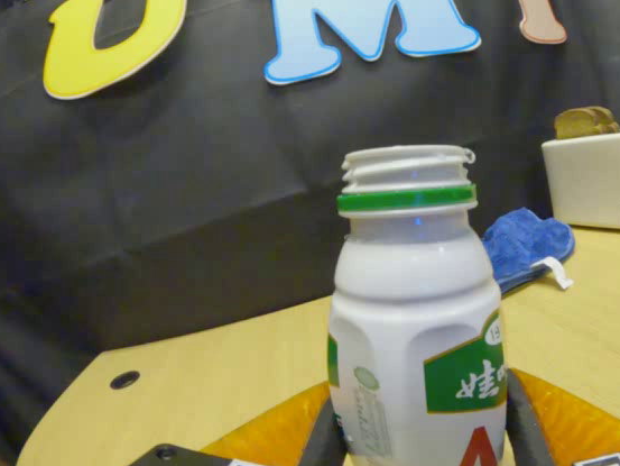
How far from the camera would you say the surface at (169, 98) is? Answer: ~517 millimetres
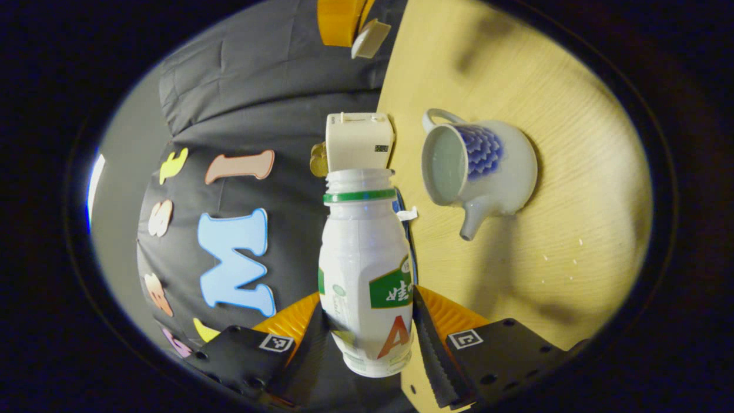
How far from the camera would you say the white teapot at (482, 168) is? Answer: ~89 millimetres
